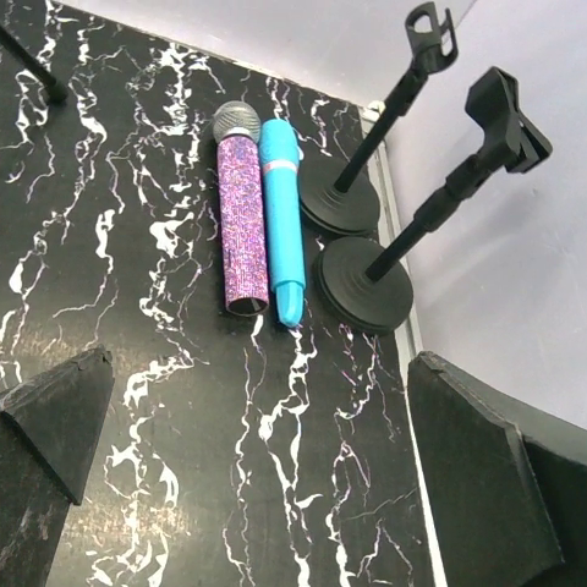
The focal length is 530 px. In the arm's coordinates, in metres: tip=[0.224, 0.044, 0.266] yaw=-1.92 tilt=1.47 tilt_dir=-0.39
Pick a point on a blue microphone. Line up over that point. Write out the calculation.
Blue microphone: at (283, 214)
Where the gripper would land: (125, 527)
Error right in the image ≈ 0.102 m
Error up in the image ≈ 0.279 m
Image right, in the arm's axes = (cos(yaw), sin(yaw)) = (cos(-1.92), sin(-1.92)) = (-0.342, -0.940)
Image up, in the arm's axes = (-sin(yaw), cos(yaw)) = (0.940, -0.342)
Move = error right * image right + error up * image up = 0.102 * (-0.342, -0.940) + 0.279 * (0.940, -0.342) = (0.227, -0.191) m
New position = tip + move = (0.224, 0.044) + (0.227, -0.191) = (0.451, -0.147) m
Distance to move = sqrt(0.227^2 + (-0.191)^2) = 0.297 m
Lined up already (within 0.02 m)? 0.297 >= 0.02, so no
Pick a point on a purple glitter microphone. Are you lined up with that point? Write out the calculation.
Purple glitter microphone: at (241, 220)
Where the gripper would land: (125, 527)
Error right in the image ≈ 0.061 m
Error up in the image ≈ 0.257 m
Image right, in the arm's axes = (cos(yaw), sin(yaw)) = (cos(-1.92), sin(-1.92)) = (-0.342, -0.940)
Image up, in the arm's axes = (-sin(yaw), cos(yaw)) = (0.940, -0.342)
Move = error right * image right + error up * image up = 0.061 * (-0.342, -0.940) + 0.257 * (0.940, -0.342) = (0.221, -0.145) m
New position = tip + move = (0.224, 0.044) + (0.221, -0.145) = (0.445, -0.101) m
Distance to move = sqrt(0.221^2 + (-0.145)^2) = 0.264 m
Lined up (within 0.02 m)? 0.264 >= 0.02, so no
